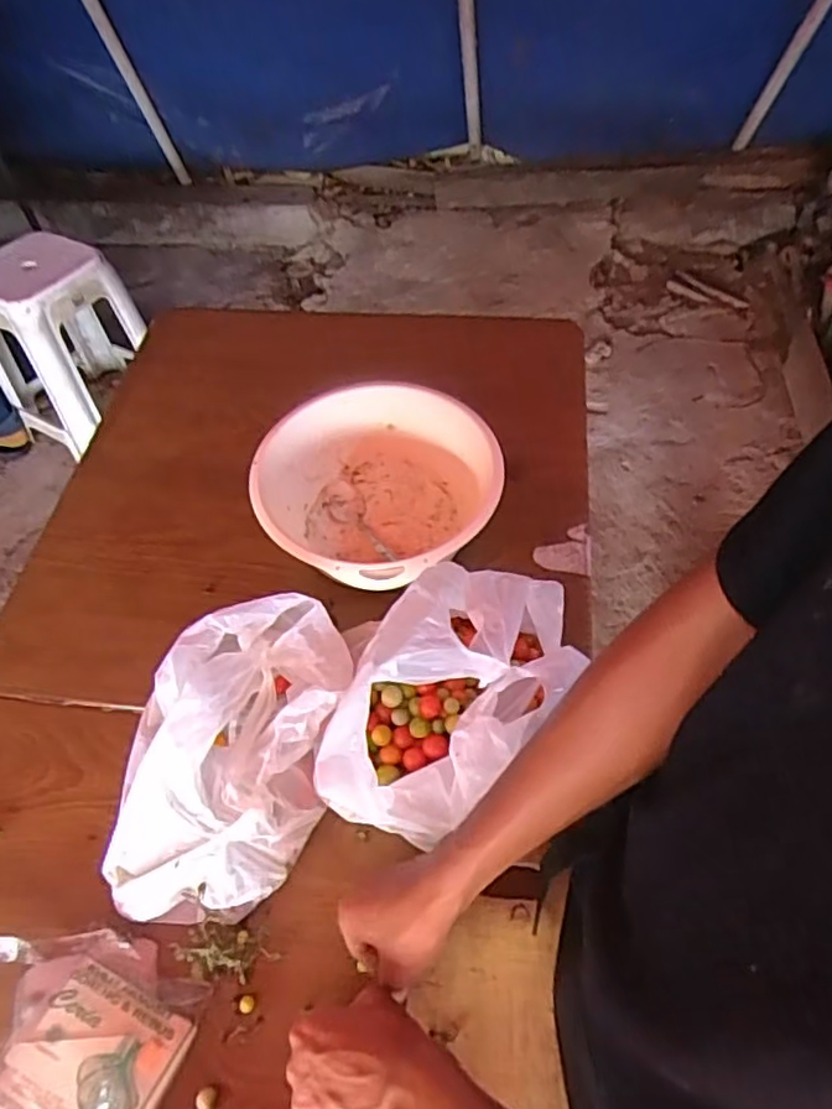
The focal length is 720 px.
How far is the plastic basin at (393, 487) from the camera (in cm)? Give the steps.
Edge pixels: (248, 487), (504, 487)
Real span: about 26.6 cm
Apparent span = 504 - 248 = 256 px
Depth = focal length * real span / apparent span = 720 * 26.6 / 256 = 74.8 cm
